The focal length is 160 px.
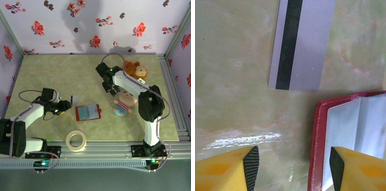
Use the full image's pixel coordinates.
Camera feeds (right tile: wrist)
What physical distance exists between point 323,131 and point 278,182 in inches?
2.53

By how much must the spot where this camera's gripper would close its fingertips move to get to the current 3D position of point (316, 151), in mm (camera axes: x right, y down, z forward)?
(22, 22, 48)

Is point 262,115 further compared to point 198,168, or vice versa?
point 262,115

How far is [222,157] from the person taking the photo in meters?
0.07

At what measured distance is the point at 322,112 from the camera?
13.7 cm

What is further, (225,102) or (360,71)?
(360,71)

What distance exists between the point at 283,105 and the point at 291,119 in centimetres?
1.7

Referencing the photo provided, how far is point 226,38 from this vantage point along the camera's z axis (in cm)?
9.5

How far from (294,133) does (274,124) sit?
2.5 centimetres

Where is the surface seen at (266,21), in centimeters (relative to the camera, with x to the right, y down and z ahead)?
(-1.6, -5.0, 10.6)

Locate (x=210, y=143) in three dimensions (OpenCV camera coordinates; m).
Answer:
(-0.053, 0.031, 0.102)

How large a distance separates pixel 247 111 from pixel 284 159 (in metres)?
0.06

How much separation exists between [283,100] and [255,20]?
62 millimetres

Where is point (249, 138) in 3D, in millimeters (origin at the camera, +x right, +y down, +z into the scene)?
(-31, 33, 118)

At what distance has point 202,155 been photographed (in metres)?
0.10

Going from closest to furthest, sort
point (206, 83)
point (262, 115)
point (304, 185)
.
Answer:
1. point (206, 83)
2. point (262, 115)
3. point (304, 185)

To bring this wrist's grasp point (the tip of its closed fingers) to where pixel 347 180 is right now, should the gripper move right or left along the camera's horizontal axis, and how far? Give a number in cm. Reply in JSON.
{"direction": "right", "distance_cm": 2.3}

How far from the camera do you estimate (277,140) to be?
0.13 m

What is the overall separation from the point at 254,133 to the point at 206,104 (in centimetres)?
4.2

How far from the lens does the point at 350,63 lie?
17.0cm

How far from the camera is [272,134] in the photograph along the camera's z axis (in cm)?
13.0

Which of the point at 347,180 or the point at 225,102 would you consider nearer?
the point at 347,180

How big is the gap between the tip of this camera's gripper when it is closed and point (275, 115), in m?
0.04

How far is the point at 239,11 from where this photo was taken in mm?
95

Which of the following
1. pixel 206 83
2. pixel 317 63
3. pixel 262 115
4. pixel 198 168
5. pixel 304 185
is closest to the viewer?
pixel 198 168

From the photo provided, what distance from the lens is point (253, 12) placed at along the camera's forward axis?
3.93 inches

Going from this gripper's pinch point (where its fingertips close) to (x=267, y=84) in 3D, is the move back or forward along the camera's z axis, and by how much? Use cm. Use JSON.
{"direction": "forward", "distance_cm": 2.2}
